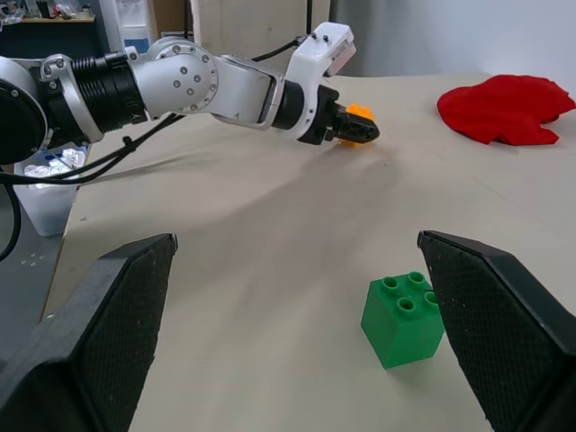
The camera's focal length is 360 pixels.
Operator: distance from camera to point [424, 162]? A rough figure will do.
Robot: 41 cm.
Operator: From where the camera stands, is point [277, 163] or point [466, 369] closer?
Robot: Point [466, 369].
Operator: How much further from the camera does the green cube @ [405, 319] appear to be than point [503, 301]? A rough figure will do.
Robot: 11 cm.
